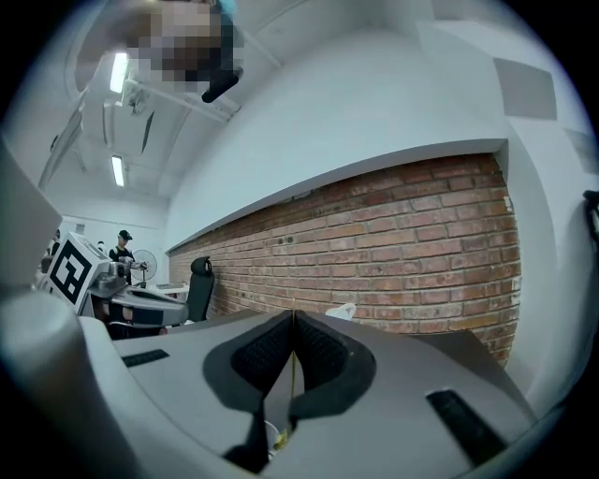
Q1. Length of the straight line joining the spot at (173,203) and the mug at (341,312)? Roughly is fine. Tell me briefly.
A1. Around 3793mm, point to point.

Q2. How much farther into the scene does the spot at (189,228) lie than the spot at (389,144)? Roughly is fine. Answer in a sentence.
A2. The spot at (189,228) sits 1086mm further back.

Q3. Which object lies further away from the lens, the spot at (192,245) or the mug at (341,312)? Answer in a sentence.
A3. My answer is the spot at (192,245).

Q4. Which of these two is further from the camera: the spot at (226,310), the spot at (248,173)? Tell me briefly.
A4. The spot at (226,310), I'd say.

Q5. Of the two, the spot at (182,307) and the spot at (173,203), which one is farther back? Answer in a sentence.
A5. The more distant is the spot at (173,203).

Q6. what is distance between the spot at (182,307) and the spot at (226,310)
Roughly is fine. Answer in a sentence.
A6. The distance is about 1145mm.

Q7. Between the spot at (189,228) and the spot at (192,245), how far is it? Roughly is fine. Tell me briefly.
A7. ~402mm

